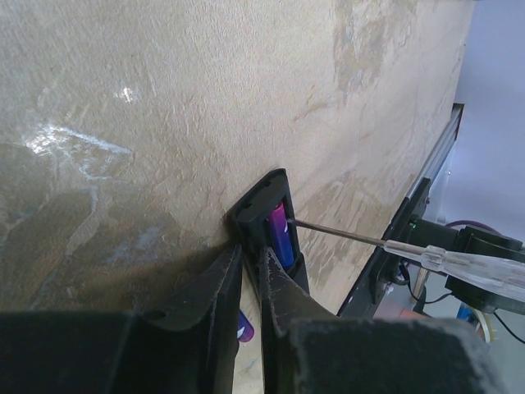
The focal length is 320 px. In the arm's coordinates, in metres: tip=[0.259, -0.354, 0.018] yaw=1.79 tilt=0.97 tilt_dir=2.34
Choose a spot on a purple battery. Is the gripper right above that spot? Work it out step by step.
Purple battery: at (277, 222)
Spot straight below the gripper: (250, 252)
Error right in the picture: about 0.017 m
Error up in the picture: about 0.011 m
Picture right, in the arm's axes = (cos(yaw), sin(yaw)) = (cos(1.79), sin(1.79)) = (-0.217, 0.976)
Picture up, in the arm's axes = (-sin(yaw), cos(yaw)) = (-0.976, -0.217)
Move = error right * picture right + error up * picture up = 0.017 * (-0.217, 0.976) + 0.011 * (-0.976, -0.217) = (-0.014, 0.014) m
New position = tip + move = (0.259, -0.354) + (-0.014, 0.014) = (0.245, -0.340) m
Distance to move = sqrt((-0.014)^2 + 0.014^2) = 0.01980 m
Lined up (within 0.02 m)? 0.01980 < 0.02, so yes
